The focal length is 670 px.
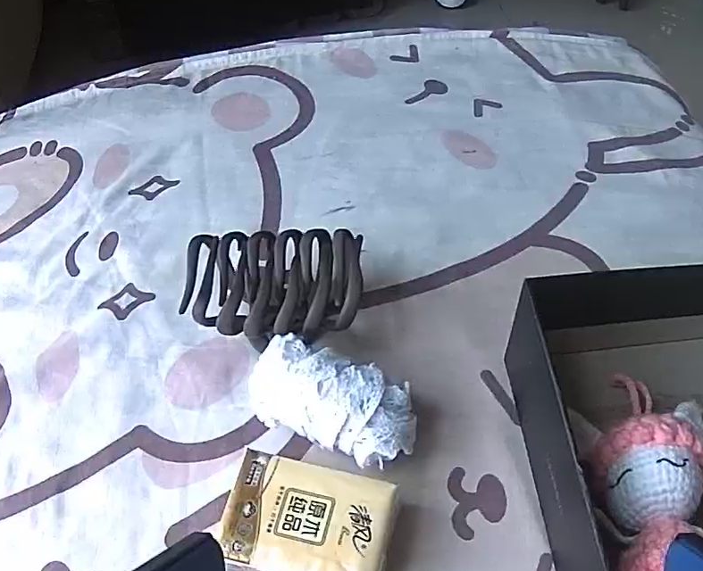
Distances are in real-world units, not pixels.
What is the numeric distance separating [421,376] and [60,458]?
0.203 meters

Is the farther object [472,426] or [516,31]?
[516,31]

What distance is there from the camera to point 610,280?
0.993 feet

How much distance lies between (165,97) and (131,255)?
0.548 ft

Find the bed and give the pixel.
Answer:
[447,153]

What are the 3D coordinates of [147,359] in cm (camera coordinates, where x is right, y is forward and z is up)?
(-11.6, 36.6, -3.9)

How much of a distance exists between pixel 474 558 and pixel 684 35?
92.9 cm

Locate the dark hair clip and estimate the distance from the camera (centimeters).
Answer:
(277, 287), 34.3 centimeters

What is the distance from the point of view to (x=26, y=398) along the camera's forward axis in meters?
0.358

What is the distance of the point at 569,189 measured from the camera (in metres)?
0.432

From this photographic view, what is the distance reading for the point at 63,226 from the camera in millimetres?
443

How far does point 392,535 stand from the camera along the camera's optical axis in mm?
294

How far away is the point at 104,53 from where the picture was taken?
850mm

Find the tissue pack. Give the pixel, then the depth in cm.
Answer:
[313, 528], 27.4 cm

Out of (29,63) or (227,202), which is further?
(29,63)

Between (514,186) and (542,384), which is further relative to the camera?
(514,186)

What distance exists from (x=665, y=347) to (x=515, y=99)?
0.244 m

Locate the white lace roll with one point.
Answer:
(339,403)

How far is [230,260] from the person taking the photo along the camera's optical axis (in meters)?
0.352

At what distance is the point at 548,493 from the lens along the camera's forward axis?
0.283 meters

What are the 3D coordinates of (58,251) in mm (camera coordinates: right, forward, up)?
(-202, 429, 29)
